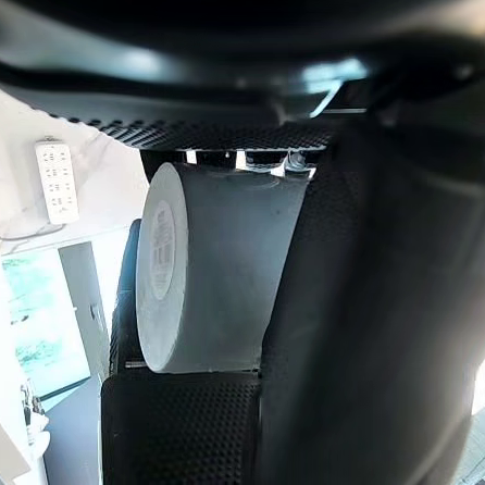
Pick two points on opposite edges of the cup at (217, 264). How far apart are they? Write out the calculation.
Actual size ~ 5.2 cm
Edge pixels: (207, 370), (227, 171)
Size in the image = sqrt((227 - 207)**2 + (370 - 171)**2) = 200 px
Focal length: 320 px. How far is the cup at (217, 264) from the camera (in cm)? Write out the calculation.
Depth = focal length * actual size / size in the image = 320 * 5.2 / 200 = 8.3 cm
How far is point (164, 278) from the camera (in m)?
0.09
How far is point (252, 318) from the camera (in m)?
0.08
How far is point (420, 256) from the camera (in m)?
0.04
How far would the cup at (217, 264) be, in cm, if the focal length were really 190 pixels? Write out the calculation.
Depth = focal length * actual size / size in the image = 190 * 5.2 / 200 = 4.9 cm
